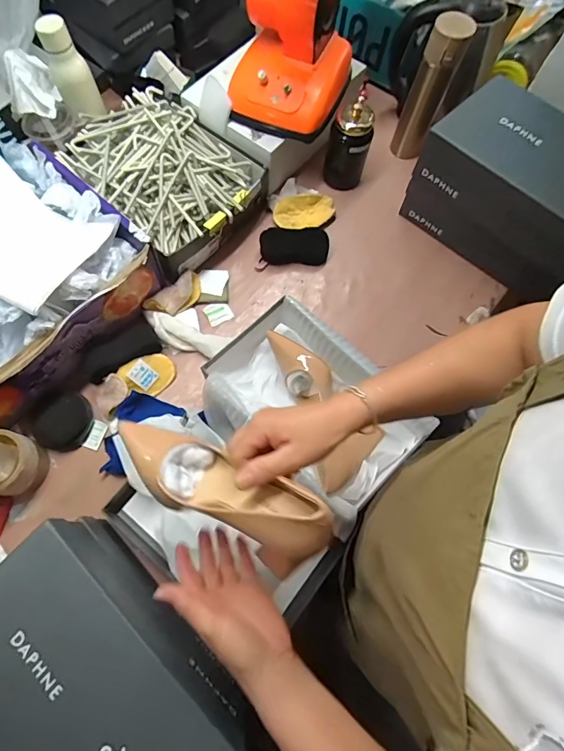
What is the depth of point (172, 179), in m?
0.711
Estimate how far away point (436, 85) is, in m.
0.740
